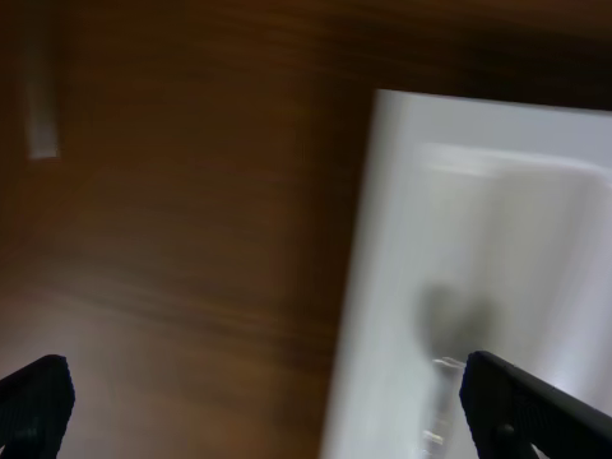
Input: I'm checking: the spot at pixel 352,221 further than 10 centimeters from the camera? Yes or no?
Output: yes
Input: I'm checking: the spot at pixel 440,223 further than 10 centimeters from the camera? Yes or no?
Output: yes
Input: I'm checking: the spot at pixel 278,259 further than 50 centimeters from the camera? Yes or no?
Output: no
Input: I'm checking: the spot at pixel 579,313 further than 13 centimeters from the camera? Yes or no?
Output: yes
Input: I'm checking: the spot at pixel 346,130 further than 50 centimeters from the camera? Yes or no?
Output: no
